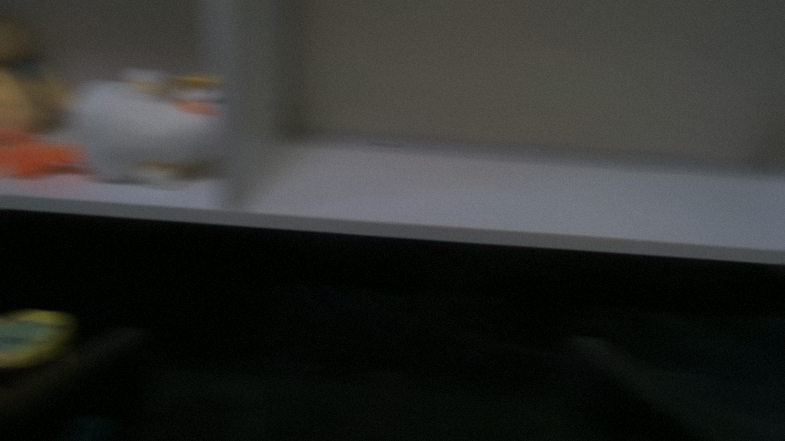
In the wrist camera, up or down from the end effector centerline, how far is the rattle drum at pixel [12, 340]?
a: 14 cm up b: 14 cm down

b: 14 cm down

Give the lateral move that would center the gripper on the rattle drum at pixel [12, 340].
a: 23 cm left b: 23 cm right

a: 23 cm left

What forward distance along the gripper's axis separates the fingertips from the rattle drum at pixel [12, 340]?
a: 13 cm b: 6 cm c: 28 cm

a: 13 cm

